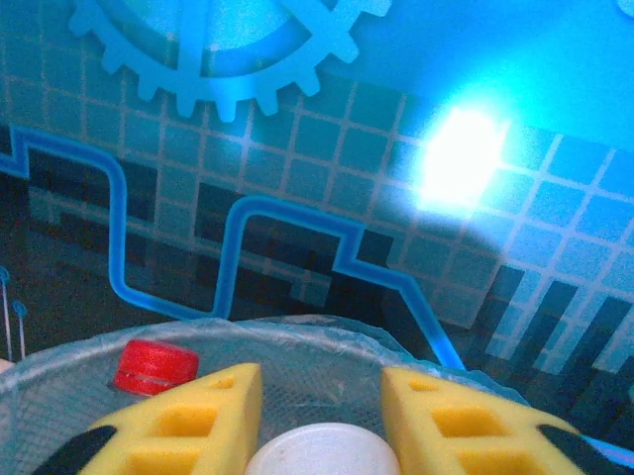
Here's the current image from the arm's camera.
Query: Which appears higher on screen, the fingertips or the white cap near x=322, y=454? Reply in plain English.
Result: In the image, the fingertips appear higher than the white cap near x=322, y=454.
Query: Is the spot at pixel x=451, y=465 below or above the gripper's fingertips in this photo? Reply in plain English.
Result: The spot at pixel x=451, y=465 appears below the gripper's fingertips in the photo.
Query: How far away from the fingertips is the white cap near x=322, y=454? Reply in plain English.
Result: It measures 0.020m.
